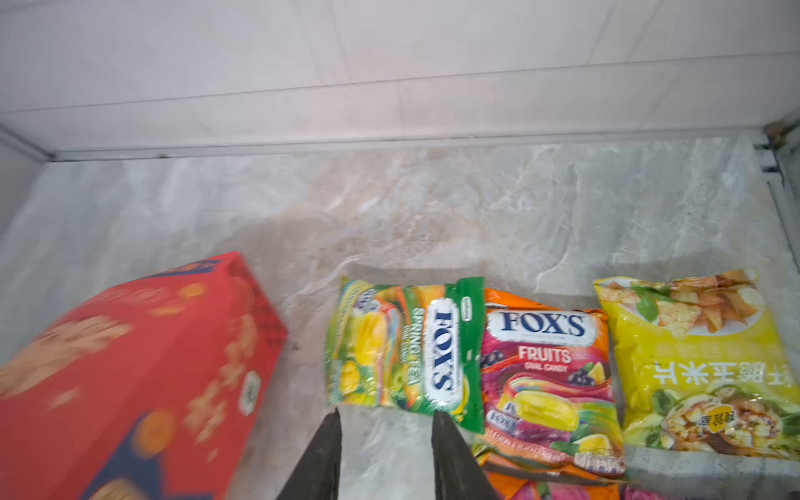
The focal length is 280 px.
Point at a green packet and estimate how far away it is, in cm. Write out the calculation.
Location: (404, 334)
Endpoints: (325, 354), (480, 355)
Span in the image = √((480 - 325)² + (355 - 354)²) = 155 px
True span ≈ 16.0 cm
Distance from the camera = focal length · true span / span in the image = 280 · 16.0 / 155 = 28.9 cm
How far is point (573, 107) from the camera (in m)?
0.353
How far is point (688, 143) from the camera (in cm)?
34.3
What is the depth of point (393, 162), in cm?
41.0
